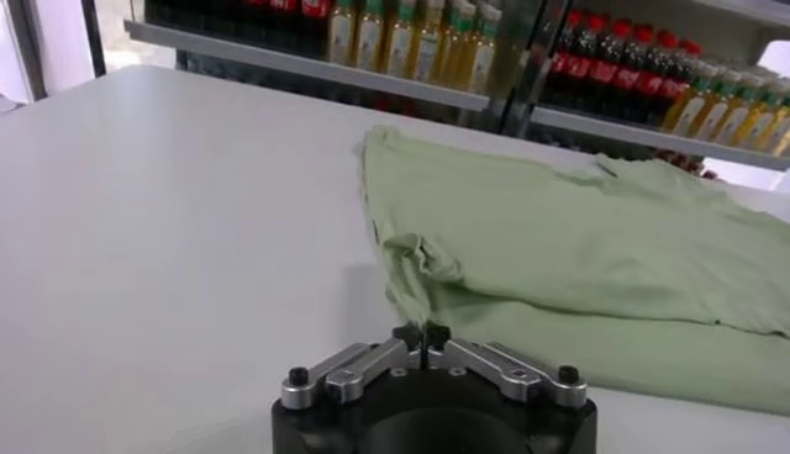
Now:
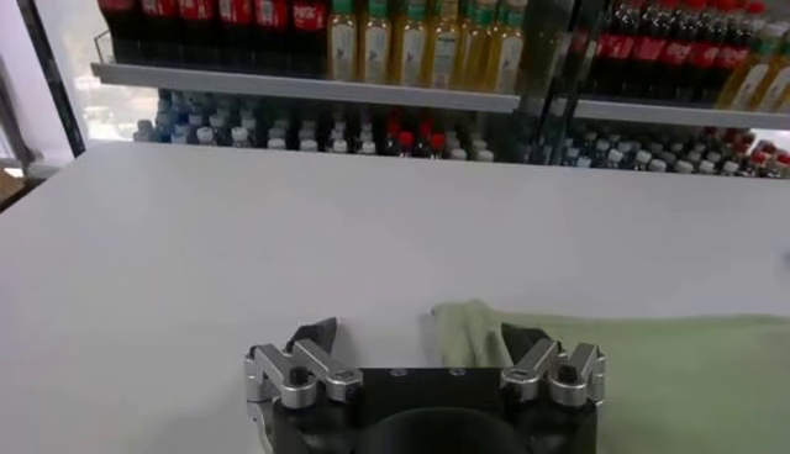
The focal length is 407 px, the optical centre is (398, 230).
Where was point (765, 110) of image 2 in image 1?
[702, 139]
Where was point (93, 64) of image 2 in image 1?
[125, 21]
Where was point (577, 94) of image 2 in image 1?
[536, 102]
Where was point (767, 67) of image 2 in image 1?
[703, 101]
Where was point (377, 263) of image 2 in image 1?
[320, 154]
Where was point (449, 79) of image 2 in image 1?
[429, 75]
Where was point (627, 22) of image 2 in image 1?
[585, 46]
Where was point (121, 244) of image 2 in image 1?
[149, 117]
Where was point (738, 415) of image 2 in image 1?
[524, 252]
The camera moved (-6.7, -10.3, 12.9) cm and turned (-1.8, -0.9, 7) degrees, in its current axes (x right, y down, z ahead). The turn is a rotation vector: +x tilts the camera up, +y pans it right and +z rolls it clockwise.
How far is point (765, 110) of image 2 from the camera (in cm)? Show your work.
Same point in image 1: (702, 139)
Lens distortion: small
With the camera's turn undone = (702, 139) rotated by (1.8, 0.9, -7) degrees = (700, 87)
Parallax in x = 700 - 765 = -65 px
Pixels from centre = 700 - 398 = 302 px
Depth = (focal length * move right - pixels from centre * move ahead) / parallax = (407 * (-6.7) - 302 * 12.9) / (-65) = (-2726.9 - 3895.8) / (-65) = -6622.7 / (-65) = 101.9 cm
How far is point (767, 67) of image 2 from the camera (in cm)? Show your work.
Same point in image 1: (703, 101)
Lens distortion: small
With the camera's turn undone = (703, 101) rotated by (1.8, 0.9, -7) degrees = (698, 48)
Parallax in x = 698 - 767 = -69 px
Pixels from centre = 698 - 398 = 300 px
Depth = (focal length * move right - pixels from centre * move ahead) / parallax = (407 * (-6.7) - 300 * 12.9) / (-69) = (-2726.9 - 3870) / (-69) = -6596.9 / (-69) = 95.6 cm
